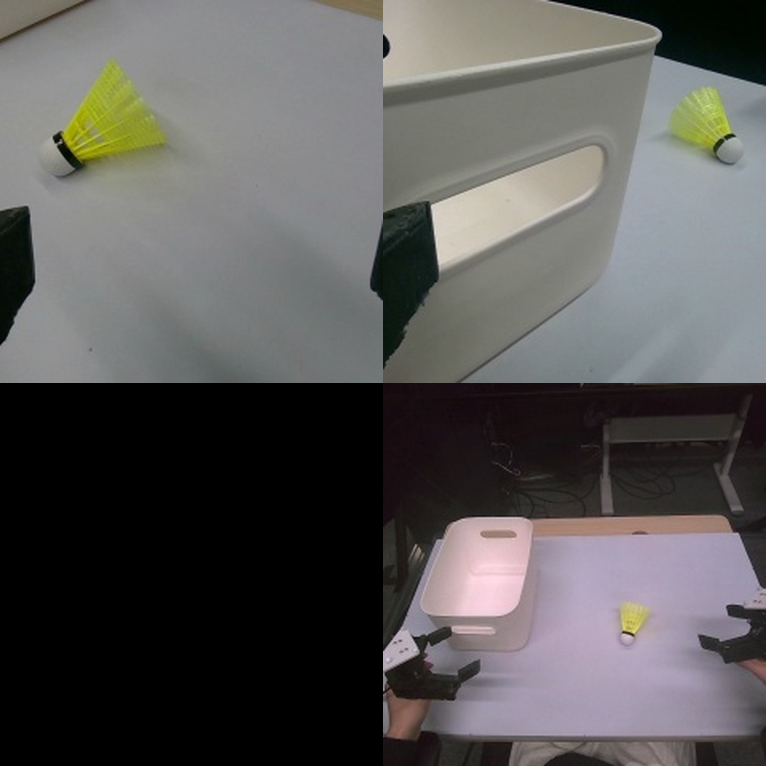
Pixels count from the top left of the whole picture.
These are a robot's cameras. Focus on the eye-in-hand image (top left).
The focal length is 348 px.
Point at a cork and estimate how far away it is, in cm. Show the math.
Position in the image: (53, 155)
Edge pixels: (46, 141), (69, 174)
Apparent size = sqrt((69 - 46)^2 + (174 - 141)^2) = 40 px
Actual size ≈ 2.5 cm
Depth = focal length * actual size / apparent size = 348 * 2.5 / 40 = 21.8 cm
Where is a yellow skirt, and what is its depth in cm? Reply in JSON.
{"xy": [120, 112], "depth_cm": 21.1}
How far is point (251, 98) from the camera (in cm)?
27.2
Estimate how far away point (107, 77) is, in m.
0.213
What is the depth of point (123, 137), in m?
0.219
